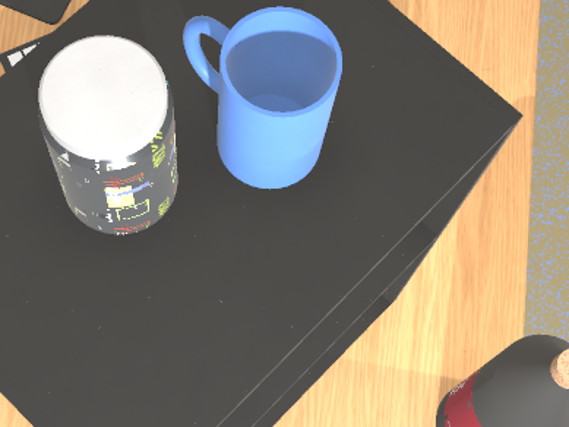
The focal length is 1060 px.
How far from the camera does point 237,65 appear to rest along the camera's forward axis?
64.3cm

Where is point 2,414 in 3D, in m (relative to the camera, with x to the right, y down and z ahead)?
(-0.298, 0.212, 1.096)

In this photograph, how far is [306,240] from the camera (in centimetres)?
67.7

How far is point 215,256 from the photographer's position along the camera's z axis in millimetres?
669

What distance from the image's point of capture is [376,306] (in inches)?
45.58

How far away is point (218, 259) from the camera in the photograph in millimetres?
669

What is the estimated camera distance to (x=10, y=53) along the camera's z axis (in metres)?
1.221

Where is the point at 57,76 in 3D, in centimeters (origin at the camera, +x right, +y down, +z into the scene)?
(-11.9, -7.2, 55.5)

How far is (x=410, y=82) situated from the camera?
0.720 metres

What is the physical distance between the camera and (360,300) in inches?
35.93

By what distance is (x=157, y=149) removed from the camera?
0.570 meters
